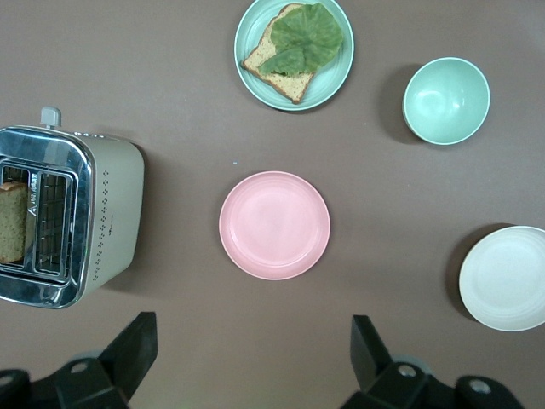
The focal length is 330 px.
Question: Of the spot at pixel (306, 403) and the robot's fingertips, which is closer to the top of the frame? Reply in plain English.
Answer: The robot's fingertips are nearer the top of the frame than the spot at pixel (306, 403).

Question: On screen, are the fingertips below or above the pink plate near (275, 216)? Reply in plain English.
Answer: The fingertips appear below the pink plate near (275, 216) in the frame.

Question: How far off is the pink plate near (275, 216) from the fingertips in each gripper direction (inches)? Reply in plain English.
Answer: The displacement from the fingertips to the pink plate in the end-effector frame is 0.4 inches to the right, 0.3 inches up and 17.7 inches forward.

